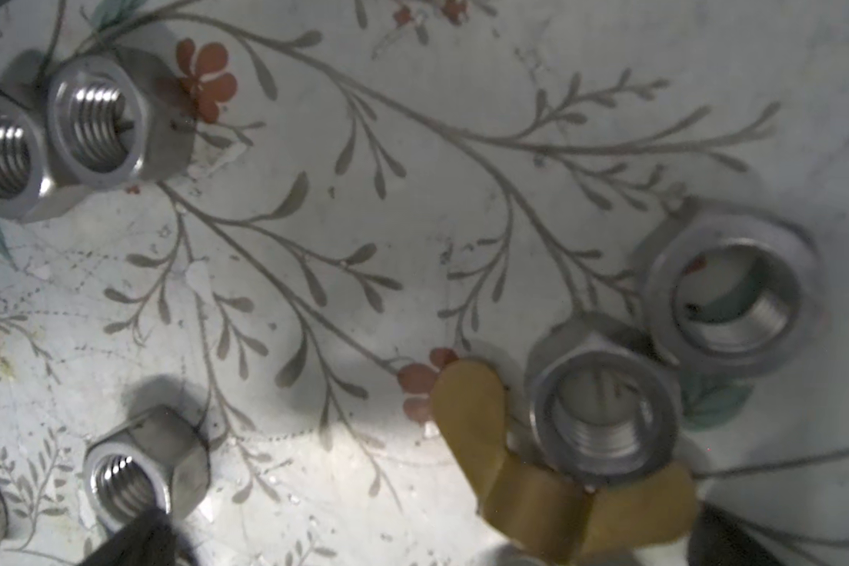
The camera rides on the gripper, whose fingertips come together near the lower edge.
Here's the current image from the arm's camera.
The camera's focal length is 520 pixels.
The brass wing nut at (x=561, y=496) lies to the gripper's right.
